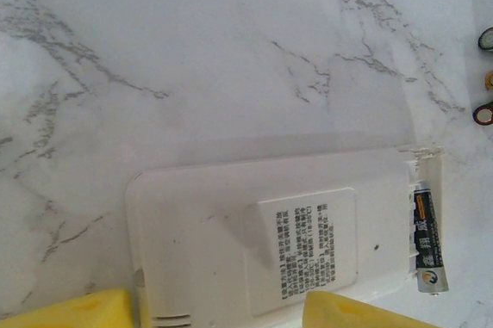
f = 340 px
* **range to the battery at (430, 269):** 12.7 centimetres
